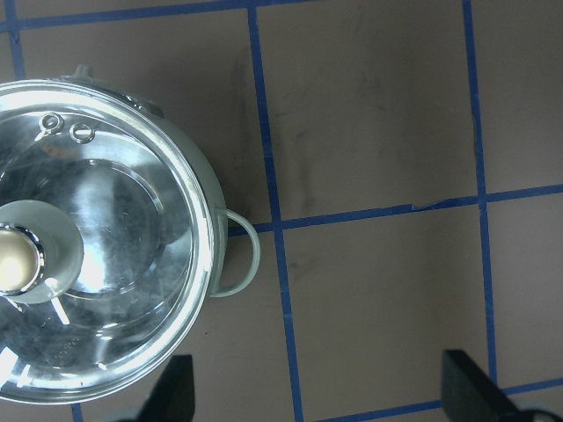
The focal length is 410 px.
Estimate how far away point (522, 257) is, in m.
0.473
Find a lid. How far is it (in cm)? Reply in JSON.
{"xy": [133, 220], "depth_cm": 35.2}
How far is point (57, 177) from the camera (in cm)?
34.3
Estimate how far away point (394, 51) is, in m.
0.441
